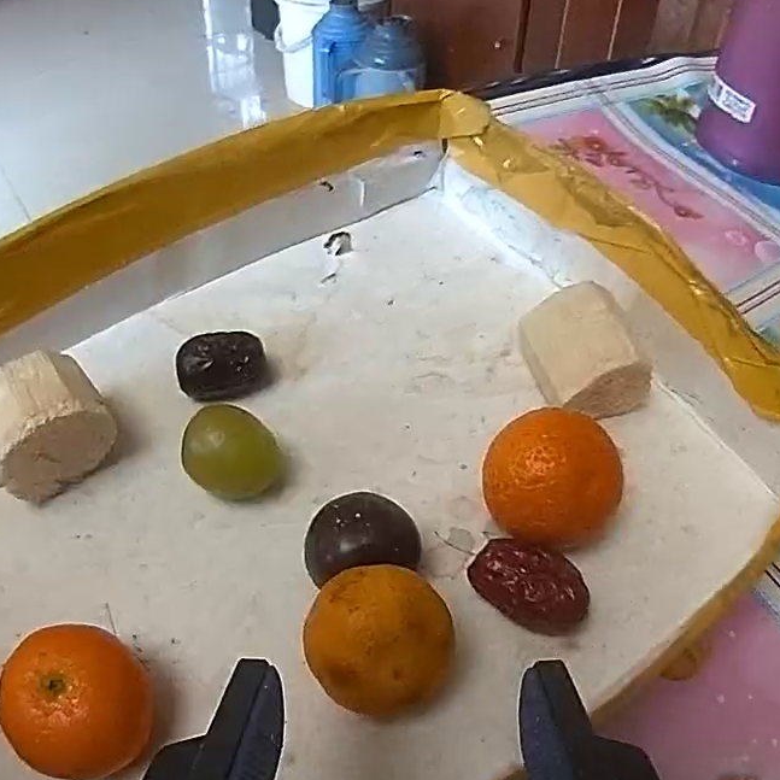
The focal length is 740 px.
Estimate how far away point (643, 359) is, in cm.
19.2
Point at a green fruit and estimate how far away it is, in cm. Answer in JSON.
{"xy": [228, 452], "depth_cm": 18.5}
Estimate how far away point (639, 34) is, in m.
1.143
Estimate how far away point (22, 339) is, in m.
0.210
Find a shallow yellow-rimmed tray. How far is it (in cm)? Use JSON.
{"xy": [388, 338], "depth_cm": 23.0}
